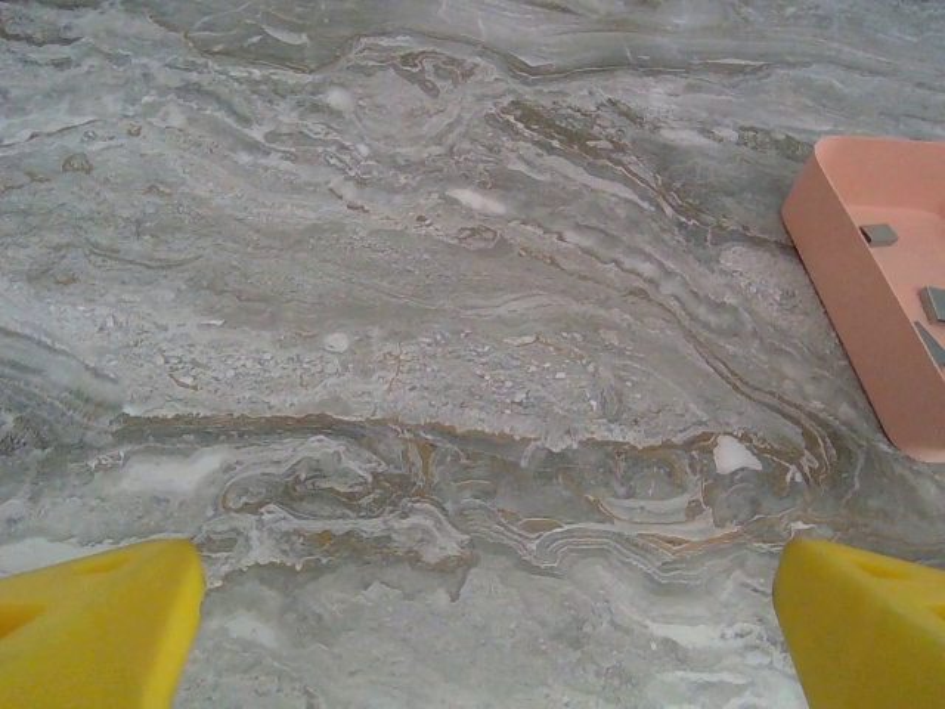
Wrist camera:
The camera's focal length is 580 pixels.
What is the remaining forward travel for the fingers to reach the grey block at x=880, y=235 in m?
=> 0.266
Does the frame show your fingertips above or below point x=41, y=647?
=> above
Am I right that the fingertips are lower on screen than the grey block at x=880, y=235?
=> yes
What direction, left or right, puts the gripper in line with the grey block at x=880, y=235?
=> right
